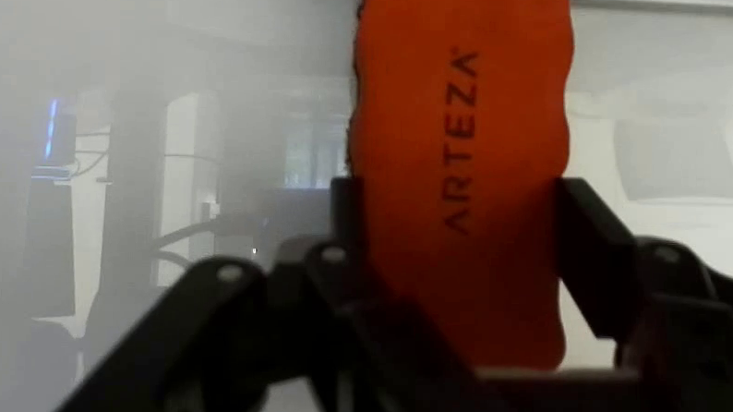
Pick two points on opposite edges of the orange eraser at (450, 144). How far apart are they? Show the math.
True size ≈ 5.3 cm
Opposite edges: (349, 142), (569, 148)
Size in the image = √((569 - 349)² + (148 - 142)²) = 220 px
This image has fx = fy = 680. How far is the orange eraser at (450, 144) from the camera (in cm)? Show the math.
Depth = focal length × true size / size in the image = 680 × 5.3 / 220 = 16.4 cm
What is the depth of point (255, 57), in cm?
21.2
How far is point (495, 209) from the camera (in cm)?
16.3
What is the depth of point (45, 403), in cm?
20.8
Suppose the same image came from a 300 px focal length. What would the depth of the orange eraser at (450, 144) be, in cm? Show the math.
Depth = focal length × true size / size in the image = 300 × 5.3 / 220 = 7.2 cm
